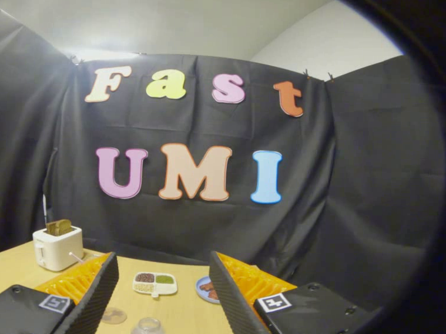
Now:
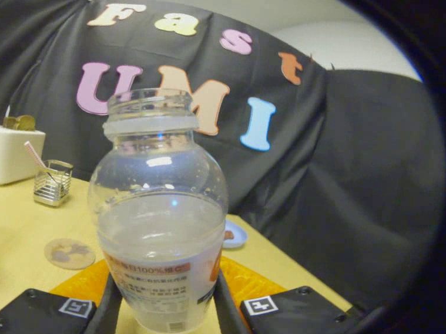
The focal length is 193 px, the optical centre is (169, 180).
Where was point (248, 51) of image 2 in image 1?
[242, 97]
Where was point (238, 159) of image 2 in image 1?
[251, 216]
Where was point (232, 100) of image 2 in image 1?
[237, 160]
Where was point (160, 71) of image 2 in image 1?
[164, 151]
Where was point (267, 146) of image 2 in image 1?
[278, 197]
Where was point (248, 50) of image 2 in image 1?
[241, 95]
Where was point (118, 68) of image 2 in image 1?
[127, 153]
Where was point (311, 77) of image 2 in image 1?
[313, 99]
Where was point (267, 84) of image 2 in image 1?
[269, 130]
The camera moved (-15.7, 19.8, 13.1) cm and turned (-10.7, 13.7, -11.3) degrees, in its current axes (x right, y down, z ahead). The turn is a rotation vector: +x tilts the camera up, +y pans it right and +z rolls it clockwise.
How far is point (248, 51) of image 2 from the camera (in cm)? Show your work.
Match in image 1: (242, 97)
Lens distortion: too large to triangulate
Depth by eye ≈ 79.2 cm
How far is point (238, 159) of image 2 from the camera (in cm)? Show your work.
Match in image 1: (251, 216)
Lens distortion: too large to triangulate
Depth by eye ≈ 84.1 cm
